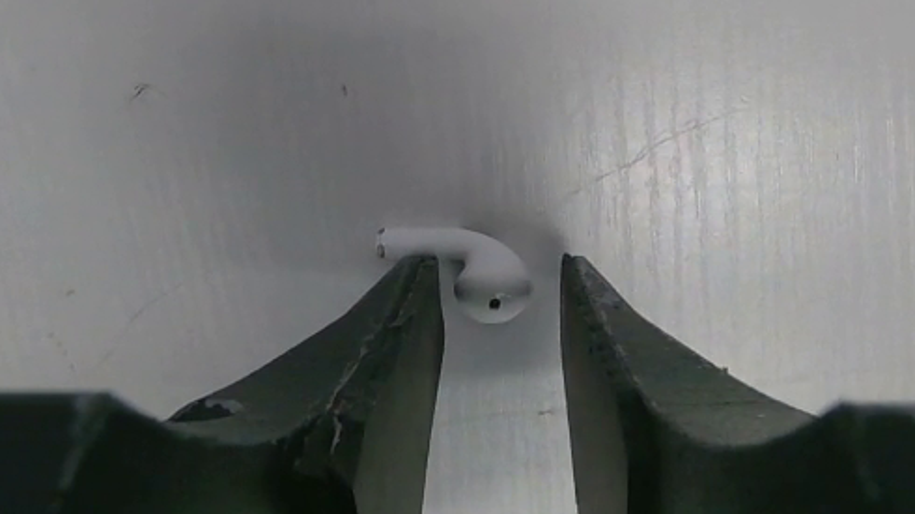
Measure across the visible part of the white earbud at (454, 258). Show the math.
Actual size: about 3.0 cm
Edges: (407, 226), (526, 307)
Size in pixels = sqrt((526 - 407)^2 + (307 - 226)^2) = 144 px
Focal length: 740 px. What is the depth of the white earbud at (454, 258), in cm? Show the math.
Depth = focal length * actual size / size in pixels = 740 * 3.0 / 144 = 15.4 cm
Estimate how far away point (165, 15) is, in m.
0.14
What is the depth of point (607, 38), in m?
0.14
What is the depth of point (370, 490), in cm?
6.9
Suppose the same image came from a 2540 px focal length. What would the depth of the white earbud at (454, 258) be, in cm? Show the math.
Depth = focal length * actual size / size in pixels = 2540 * 3.0 / 144 = 52.9 cm
